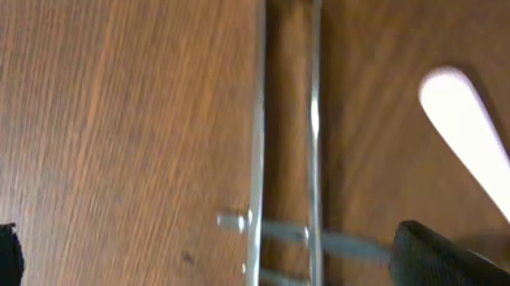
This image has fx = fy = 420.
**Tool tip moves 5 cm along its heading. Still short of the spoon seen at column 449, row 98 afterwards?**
Yes

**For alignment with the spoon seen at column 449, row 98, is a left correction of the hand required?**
No

